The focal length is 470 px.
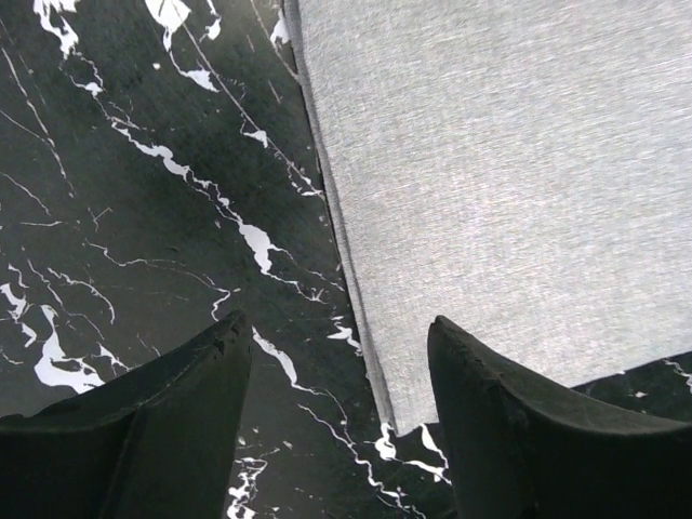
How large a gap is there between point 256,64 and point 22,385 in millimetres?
207

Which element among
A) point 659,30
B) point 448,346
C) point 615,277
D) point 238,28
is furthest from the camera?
point 615,277

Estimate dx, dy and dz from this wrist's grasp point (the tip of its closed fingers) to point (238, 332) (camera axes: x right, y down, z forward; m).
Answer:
(-0.027, 0.001, -0.022)

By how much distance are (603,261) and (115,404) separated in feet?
0.861

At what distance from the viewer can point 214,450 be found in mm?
106

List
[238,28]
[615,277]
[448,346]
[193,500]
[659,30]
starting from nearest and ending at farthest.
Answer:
[193,500] → [448,346] → [238,28] → [659,30] → [615,277]

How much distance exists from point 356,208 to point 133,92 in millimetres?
111

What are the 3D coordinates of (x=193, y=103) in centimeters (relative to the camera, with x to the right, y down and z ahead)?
(-6.7, -6.8, 20.4)

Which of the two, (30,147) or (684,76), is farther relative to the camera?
(684,76)

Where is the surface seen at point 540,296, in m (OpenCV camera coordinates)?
(0.110, 0.021, 0.265)

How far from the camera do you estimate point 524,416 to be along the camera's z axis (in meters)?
0.070

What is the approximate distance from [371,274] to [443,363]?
124mm

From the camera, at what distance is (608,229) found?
255 millimetres

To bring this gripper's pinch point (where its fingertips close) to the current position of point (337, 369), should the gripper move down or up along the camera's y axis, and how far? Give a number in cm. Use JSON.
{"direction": "down", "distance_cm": 4.5}

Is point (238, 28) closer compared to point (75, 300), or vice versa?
point (238, 28)

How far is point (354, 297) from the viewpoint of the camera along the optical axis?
0.826ft

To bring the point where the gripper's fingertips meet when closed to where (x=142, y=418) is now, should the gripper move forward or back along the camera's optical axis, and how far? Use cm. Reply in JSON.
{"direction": "back", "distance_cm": 8.0}

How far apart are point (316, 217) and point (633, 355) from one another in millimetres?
211

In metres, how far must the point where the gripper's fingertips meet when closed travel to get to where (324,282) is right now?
0.099

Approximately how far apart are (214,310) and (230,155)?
0.270ft

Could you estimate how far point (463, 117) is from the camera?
0.220 m

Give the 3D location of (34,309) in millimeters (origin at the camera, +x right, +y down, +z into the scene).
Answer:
(-156, 25, 230)

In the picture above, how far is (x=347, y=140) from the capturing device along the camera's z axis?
216 mm

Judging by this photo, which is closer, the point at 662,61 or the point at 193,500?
the point at 193,500

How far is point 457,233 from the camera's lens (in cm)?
24.3

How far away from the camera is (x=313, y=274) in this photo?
0.245 meters

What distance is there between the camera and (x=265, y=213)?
0.749 ft
